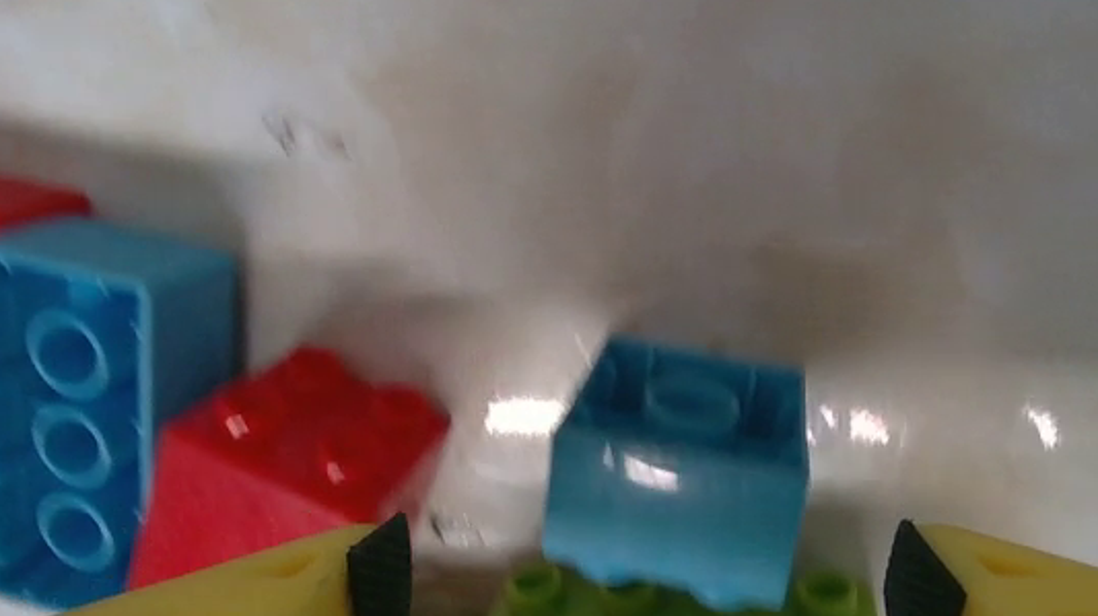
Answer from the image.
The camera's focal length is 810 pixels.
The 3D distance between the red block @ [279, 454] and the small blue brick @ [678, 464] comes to 2 inches.
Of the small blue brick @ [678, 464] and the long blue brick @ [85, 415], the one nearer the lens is the small blue brick.
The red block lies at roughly 5 inches from the camera.
